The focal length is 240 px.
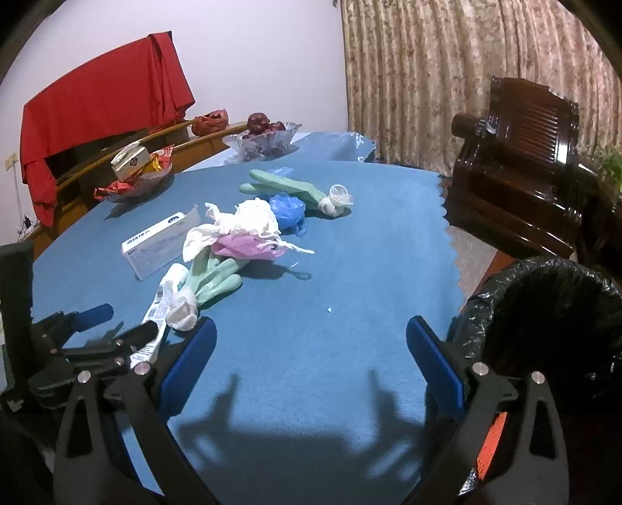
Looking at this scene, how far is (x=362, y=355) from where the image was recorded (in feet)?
0.57

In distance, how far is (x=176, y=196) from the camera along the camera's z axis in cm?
53.7

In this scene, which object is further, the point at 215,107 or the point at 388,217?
the point at 215,107

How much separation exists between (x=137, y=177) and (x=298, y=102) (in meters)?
1.79

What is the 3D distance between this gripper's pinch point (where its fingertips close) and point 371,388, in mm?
77

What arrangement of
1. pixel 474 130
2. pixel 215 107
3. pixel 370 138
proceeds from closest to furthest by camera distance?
pixel 474 130
pixel 215 107
pixel 370 138

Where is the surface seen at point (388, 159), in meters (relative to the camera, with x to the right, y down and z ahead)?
(0.764, -0.958, 2.192)

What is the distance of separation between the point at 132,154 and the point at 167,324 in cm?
61.6

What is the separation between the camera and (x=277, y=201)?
312 millimetres

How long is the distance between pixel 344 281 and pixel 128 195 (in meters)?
0.66

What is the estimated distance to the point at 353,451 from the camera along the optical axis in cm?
11.4

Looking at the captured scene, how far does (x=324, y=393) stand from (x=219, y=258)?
0.18m

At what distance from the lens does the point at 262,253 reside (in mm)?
229

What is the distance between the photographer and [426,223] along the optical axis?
0.32 metres

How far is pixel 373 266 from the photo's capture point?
0.26 meters

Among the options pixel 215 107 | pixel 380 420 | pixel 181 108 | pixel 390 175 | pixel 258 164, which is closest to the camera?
pixel 380 420

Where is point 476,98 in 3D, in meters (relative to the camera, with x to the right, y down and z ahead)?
(1.271, -1.212, 1.214)

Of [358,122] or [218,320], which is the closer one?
[218,320]

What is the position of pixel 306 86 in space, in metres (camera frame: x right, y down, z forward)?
(-0.055, -1.567, 1.827)

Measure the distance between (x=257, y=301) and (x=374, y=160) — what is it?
1017 mm

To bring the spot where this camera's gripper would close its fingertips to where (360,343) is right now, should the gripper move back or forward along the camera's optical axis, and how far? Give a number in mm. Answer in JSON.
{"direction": "forward", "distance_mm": 54}

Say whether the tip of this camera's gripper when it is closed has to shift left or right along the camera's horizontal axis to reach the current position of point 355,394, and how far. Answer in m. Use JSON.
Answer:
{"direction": "right", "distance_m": 0.030}

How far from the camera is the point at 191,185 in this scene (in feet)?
1.90

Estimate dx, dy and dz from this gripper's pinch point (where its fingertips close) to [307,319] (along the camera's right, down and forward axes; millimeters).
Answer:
(-5, 22, 79)

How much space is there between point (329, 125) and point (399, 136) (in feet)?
2.37

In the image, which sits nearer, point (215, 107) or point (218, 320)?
point (218, 320)

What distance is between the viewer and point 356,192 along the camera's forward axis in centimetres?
40.8
